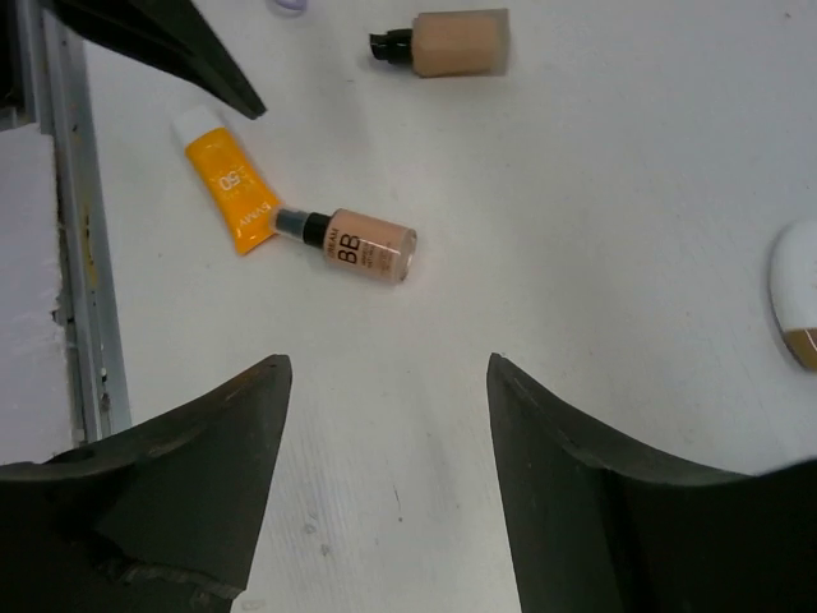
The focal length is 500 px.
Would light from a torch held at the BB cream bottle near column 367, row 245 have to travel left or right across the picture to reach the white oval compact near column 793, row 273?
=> Right.
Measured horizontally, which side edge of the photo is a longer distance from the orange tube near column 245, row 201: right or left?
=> Right.
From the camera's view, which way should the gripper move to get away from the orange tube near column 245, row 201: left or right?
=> Right.
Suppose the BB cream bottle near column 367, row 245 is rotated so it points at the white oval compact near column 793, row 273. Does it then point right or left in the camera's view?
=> Right.
